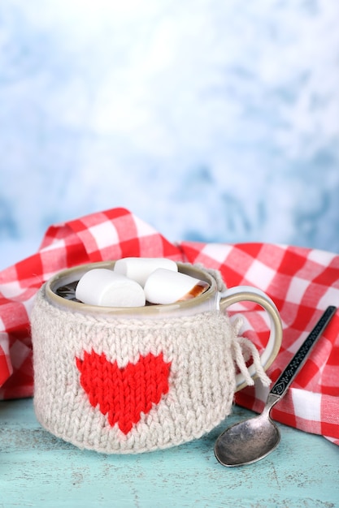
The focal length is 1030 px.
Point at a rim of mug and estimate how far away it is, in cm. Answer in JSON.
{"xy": [124, 311], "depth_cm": 50.7}
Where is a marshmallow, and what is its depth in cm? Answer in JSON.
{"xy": [109, 290], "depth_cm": 52.1}
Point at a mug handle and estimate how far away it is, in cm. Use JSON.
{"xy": [274, 320], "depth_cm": 54.4}
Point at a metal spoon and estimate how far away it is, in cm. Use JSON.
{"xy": [262, 426], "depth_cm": 54.6}
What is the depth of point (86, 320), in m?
0.508
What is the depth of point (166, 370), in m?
0.510
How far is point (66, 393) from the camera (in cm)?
52.0
